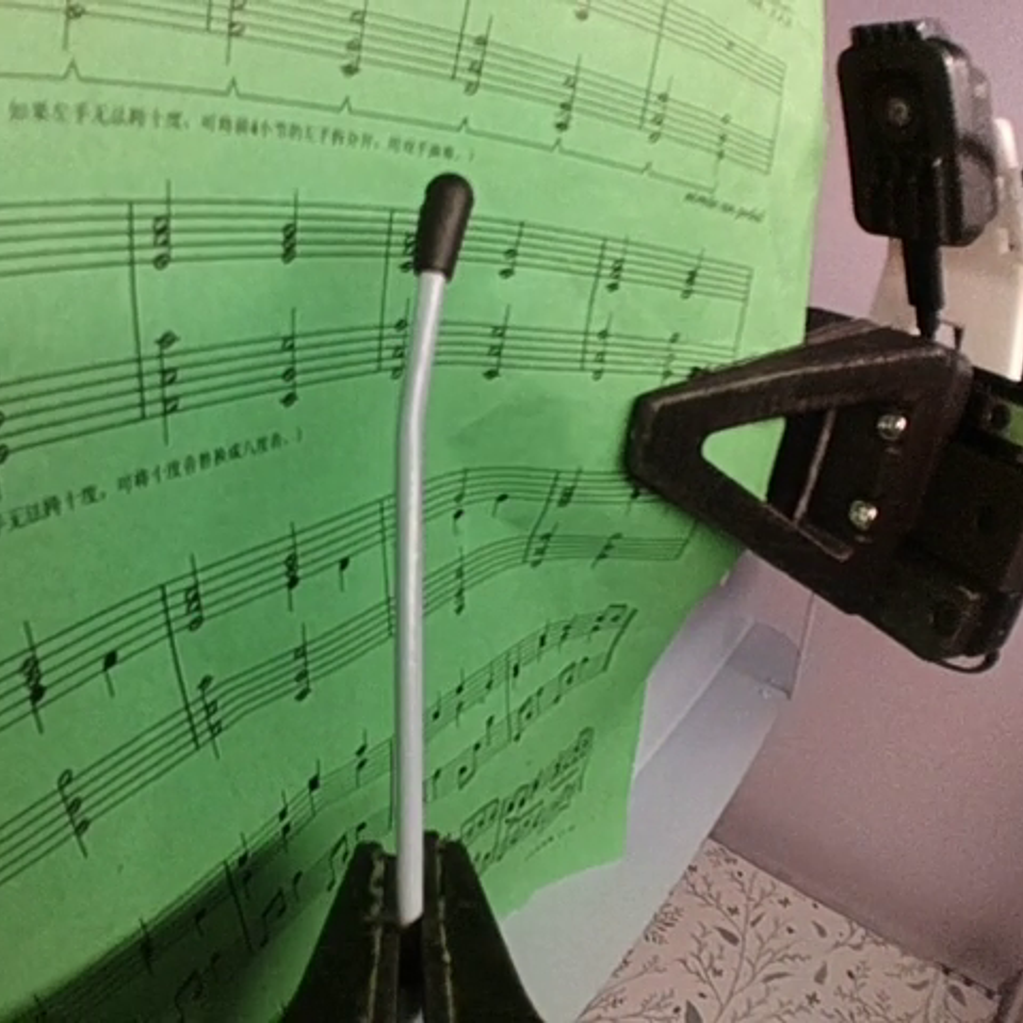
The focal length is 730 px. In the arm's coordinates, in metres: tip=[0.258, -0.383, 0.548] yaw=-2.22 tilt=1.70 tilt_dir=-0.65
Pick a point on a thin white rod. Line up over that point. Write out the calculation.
Thin white rod: pixel (410, 597)
Where the gripper would land: (409, 869)
Offset right in the picture ≈ -0.001 m
Offset up in the picture ≈ 0.003 m
Picture right, in the arm's axes = (cos(yaw), sin(yaw)) = (cos(-2.22), sin(-2.22)) = (-0.605, -0.797)
Picture up, in the arm's axes = (-sin(yaw), cos(yaw)) = (0.797, -0.605)
Move = offset right × picture right + offset up × picture up = -0.001 × (-0.605, -0.797) + 0.003 × (0.797, -0.605) = (0.003, -0.001) m
New position = tip + move = (0.258, -0.383) + (0.003, -0.001) = (0.261, -0.384) m
Distance to move = √(0.003² + (-0.001)²) = 0.003 m
Lined up before moving (within 0.02 m)? 0.003 < 0.02, so yes
